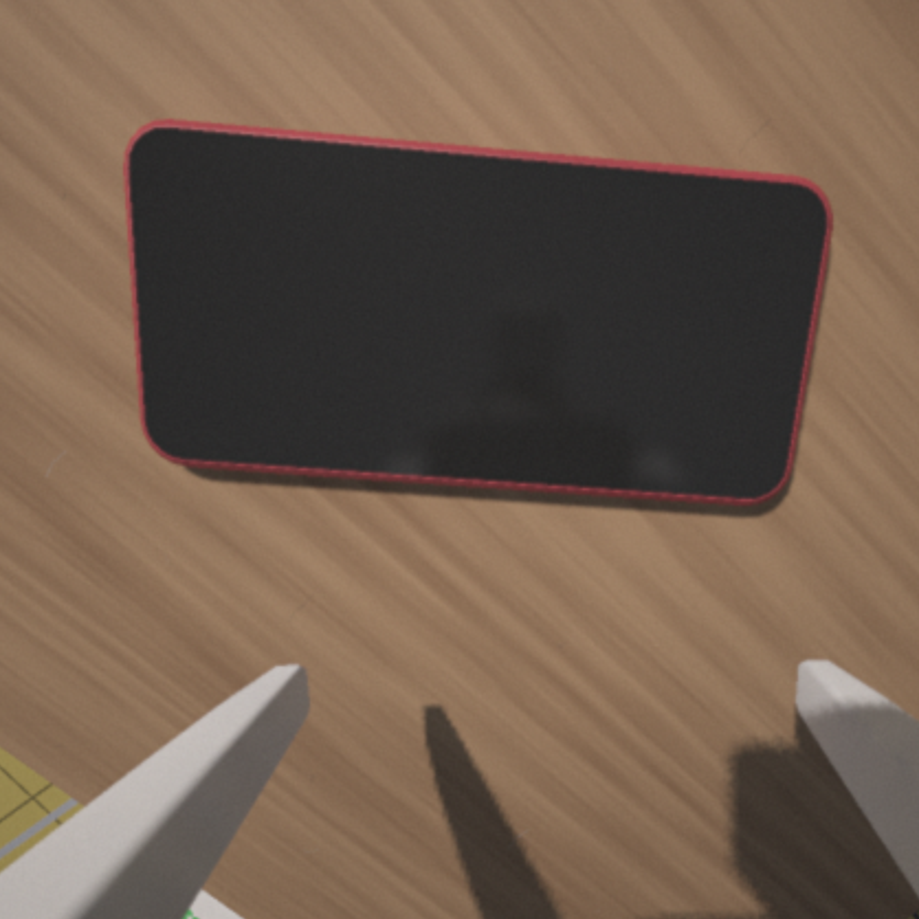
Left of the end effector or right of it, where's the phone at pixel (469, 313)? Format: JSON Answer: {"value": "left"}
In a straight line, how far is the point at (464, 137) from the fingertips in mm? Format: JSON Answer: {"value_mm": 115}
how much up/down does the arm need to go, in the tool frame, to face the phone at pixel (469, 313) straight on
(in mm) Format: JSON Positive means up. Answer: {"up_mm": 68}
For the TCP to reach the point at (537, 856), what translation is needed in the TCP frame in mm? Format: JSON Count right and up and forward as positive. Answer: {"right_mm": -3, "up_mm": -79, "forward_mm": 47}
